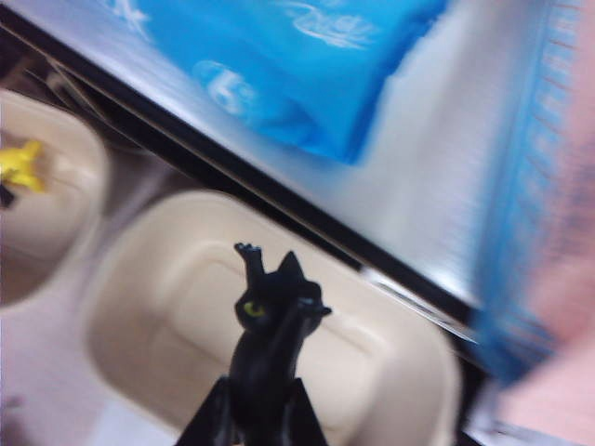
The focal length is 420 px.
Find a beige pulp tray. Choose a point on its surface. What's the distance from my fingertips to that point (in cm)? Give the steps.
Where the fingertips would meet: at (263, 386), depth ~ 9.6 cm
Beige pulp tray: at (48, 228), depth ~ 26.4 cm
Ahead = object depth - fingertip depth = 26.4 - 9.6 = 16.8 cm
Right of the fingertips ~ -14.9 cm
Down from the fingertips ~ -3.3 cm
Straight-line distance = sqrt(ahead**2 + right**2 + down**2) = sqrt(16.8**2 + (-14.9)**2 + (-3.3)**2) = 22.7 cm
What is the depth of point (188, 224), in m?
0.240
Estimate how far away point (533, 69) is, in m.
0.160
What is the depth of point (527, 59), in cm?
17.4
